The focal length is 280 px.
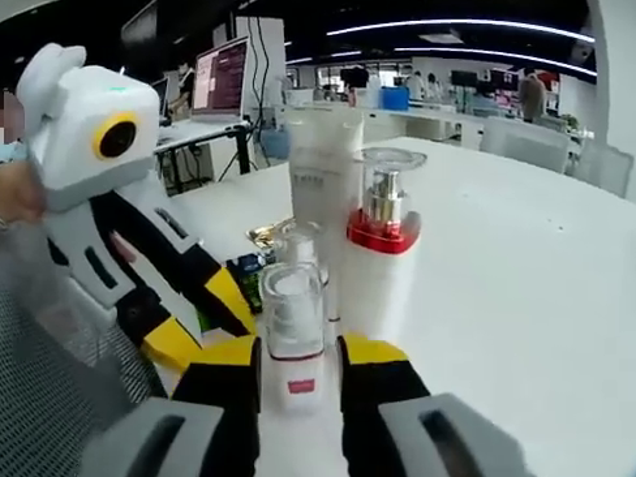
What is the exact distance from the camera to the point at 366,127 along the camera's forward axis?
2.713 meters

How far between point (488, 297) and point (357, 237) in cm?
21.2

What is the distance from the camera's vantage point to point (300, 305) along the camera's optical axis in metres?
0.123

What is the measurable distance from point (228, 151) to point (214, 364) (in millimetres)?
2252

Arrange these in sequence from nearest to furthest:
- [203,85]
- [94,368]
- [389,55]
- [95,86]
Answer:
[95,86] → [94,368] → [203,85] → [389,55]

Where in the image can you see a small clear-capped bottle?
(293, 339)

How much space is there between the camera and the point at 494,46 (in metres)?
3.418

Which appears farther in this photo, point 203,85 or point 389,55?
point 389,55

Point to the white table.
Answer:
(540, 293)

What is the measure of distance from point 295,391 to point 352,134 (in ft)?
0.514

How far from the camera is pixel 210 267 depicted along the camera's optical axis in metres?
0.153

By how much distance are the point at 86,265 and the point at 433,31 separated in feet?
19.152

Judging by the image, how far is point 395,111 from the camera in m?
2.492

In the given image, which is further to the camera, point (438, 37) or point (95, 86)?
point (438, 37)

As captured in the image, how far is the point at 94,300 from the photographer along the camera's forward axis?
0.096 metres

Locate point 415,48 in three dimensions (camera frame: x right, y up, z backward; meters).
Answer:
(2.013, 3.708, -4.265)

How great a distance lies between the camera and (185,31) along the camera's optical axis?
0.551 metres

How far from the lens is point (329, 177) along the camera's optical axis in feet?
0.534

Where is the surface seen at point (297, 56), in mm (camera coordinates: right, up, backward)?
(-374, 3727, -4750)
